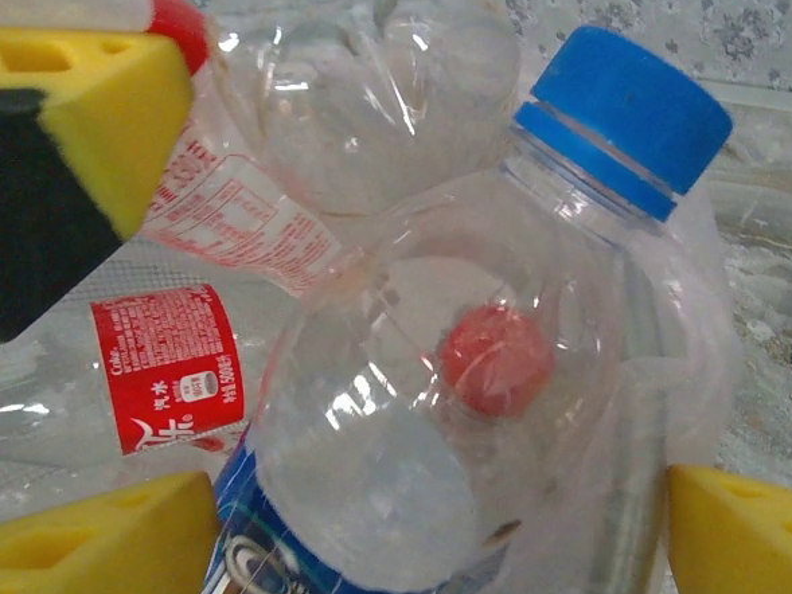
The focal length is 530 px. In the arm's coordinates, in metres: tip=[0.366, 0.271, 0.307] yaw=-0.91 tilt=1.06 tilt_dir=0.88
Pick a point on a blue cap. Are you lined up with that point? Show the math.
Blue cap: pixel (643, 113)
Going straight down, the gripper lands at: (609, 592)
Error right in the picture: about 0.048 m
Error up in the picture: about 0.052 m
Picture right, in the arm's axes = (cos(yaw), sin(yaw)) = (cos(-0.91), sin(-0.91)) = (0.614, -0.790)
Picture up, in the arm's axes = (-sin(yaw), cos(yaw)) = (0.790, 0.614)
Move = error right * picture right + error up * picture up = 0.048 * (0.614, -0.790) + 0.052 * (0.790, 0.614) = (0.071, -0.006) m
New position = tip + move = (0.366, 0.271) + (0.071, -0.006) = (0.437, 0.265) m
Distance to move = sqrt(0.071^2 + (-0.006)^2) = 0.071 m
Lined up (within 0.02 m)? 0.071 >= 0.02, so no
